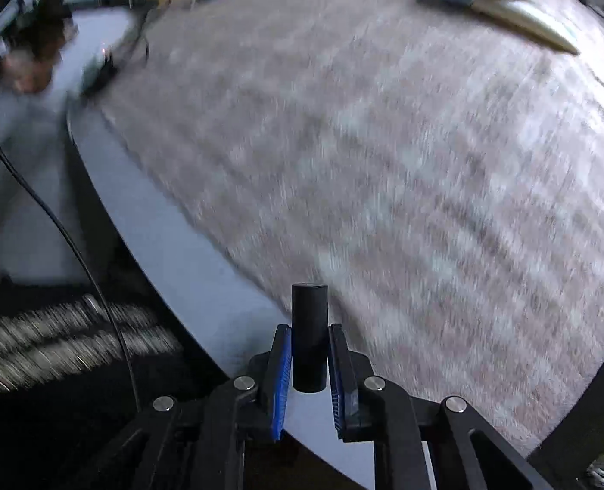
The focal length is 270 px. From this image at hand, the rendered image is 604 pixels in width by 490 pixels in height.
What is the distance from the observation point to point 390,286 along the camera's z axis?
141 mm

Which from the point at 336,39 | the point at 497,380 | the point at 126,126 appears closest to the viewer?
the point at 497,380

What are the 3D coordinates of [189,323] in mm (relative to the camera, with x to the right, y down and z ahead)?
(-82, 56, 176)

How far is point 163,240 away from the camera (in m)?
0.195

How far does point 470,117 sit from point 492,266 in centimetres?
9.6

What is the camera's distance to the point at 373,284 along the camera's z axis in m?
0.144

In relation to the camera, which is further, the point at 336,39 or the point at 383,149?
the point at 336,39

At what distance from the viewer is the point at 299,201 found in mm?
163

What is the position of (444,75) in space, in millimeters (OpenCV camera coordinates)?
(99, -122, 140)

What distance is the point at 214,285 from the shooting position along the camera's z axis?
0.574 feet

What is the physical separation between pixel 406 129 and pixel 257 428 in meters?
0.169

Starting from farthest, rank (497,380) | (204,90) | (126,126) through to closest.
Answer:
(126,126) > (204,90) > (497,380)

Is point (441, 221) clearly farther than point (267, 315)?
No

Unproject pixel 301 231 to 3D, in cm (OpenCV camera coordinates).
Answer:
(0.0, -0.8, 16.1)

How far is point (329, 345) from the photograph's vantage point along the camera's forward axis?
0.101 metres

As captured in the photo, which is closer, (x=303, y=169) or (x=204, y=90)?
(x=303, y=169)

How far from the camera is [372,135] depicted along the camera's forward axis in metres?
0.152

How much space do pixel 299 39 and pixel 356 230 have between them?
177 mm

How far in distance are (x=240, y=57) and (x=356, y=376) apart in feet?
0.857

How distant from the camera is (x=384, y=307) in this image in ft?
0.462

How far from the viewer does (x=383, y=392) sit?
69 mm

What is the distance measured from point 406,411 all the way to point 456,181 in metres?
0.127

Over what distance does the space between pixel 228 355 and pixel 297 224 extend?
0.098 meters
